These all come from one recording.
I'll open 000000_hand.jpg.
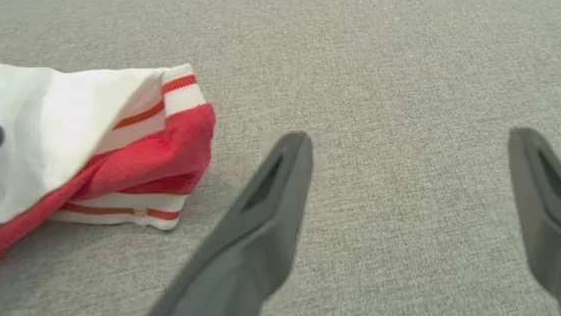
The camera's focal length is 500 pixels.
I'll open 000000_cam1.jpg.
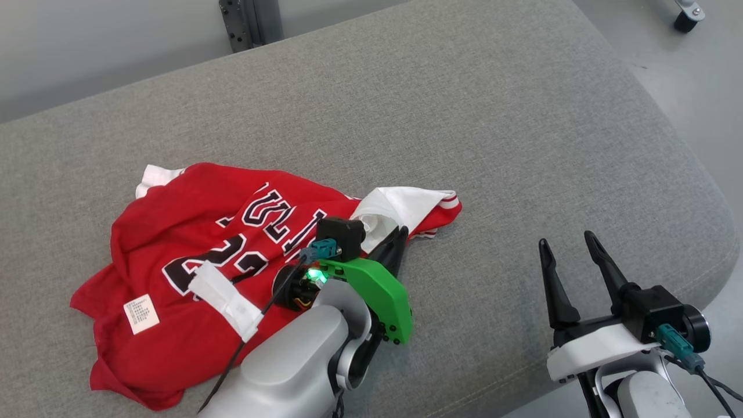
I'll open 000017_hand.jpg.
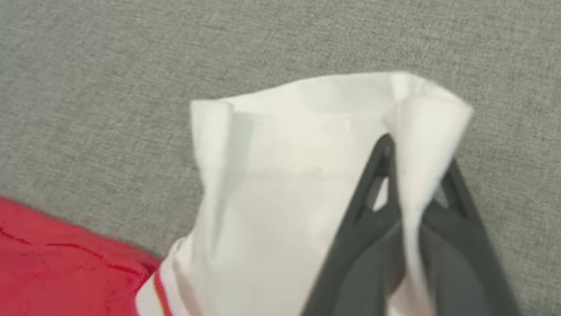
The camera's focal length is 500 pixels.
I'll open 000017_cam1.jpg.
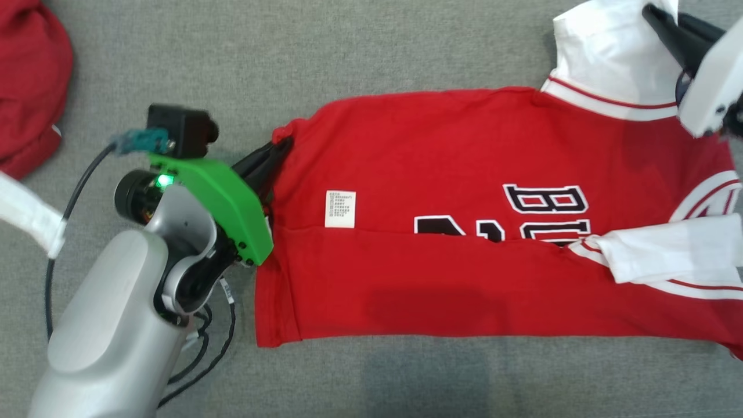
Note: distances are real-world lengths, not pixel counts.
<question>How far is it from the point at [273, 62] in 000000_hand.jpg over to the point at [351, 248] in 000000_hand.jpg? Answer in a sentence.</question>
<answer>The Euclidean distance from the point at [273, 62] in 000000_hand.jpg to the point at [351, 248] in 000000_hand.jpg measures 144 millimetres.</answer>
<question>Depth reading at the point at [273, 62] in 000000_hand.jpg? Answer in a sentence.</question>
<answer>The point at [273, 62] in 000000_hand.jpg lies at roughly 311 millimetres from the camera.</answer>
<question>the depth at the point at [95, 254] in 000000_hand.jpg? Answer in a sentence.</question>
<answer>The picture puts the point at [95, 254] in 000000_hand.jpg at a depth of 225 millimetres.</answer>
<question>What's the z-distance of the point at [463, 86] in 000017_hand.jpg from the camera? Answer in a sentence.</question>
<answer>Along the camera's viewing axis, the point at [463, 86] in 000017_hand.jpg is 168 millimetres out.</answer>
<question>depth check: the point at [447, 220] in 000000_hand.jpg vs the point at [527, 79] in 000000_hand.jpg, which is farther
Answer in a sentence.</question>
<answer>Given the point at [447, 220] in 000000_hand.jpg and the point at [527, 79] in 000000_hand.jpg, the farther one from the lens is the point at [527, 79] in 000000_hand.jpg.</answer>
